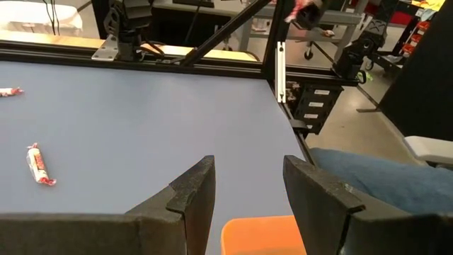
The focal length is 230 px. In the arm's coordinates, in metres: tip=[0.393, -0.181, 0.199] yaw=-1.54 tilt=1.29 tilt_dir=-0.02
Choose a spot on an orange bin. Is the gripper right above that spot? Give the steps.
Orange bin: at (260, 236)
Going straight down, the gripper lands: below the picture
Error right in the picture ≈ 0.052 m
Error up in the picture ≈ 0.058 m
Picture right, in the arm's axes = (cos(yaw), sin(yaw)) = (cos(-1.54), sin(-1.54)) = (0.031, -1.000)
Picture up, in the arm's axes = (-sin(yaw), cos(yaw)) = (1.000, 0.031)
Move = error right × picture right + error up × picture up = 0.052 × (0.031, -1.000) + 0.058 × (1.000, 0.031) = (0.060, -0.050) m
Target = tip + move = (0.393, -0.181) + (0.060, -0.050) = (0.453, -0.231) m
Distance to move = √(0.060² + (-0.050)²) = 0.078 m
Lined up (within 0.02 m)? 0.078 ≥ 0.02, so no
